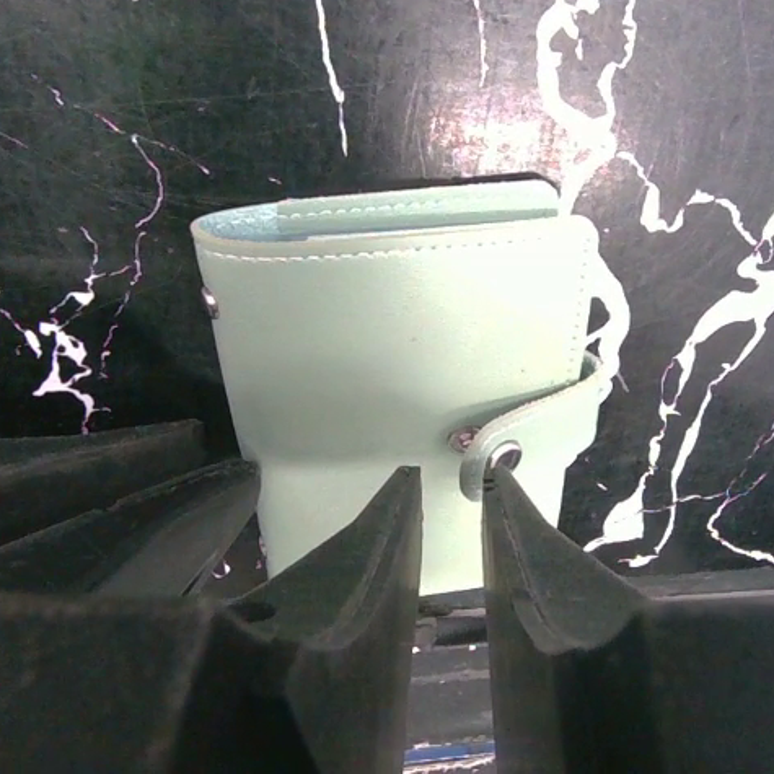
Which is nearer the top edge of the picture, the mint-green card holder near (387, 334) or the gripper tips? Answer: the mint-green card holder near (387, 334)
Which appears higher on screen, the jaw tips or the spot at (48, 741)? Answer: the jaw tips
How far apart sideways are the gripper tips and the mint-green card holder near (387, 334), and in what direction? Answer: 1.3 cm left
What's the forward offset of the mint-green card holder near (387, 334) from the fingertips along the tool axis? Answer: about 2.1 cm
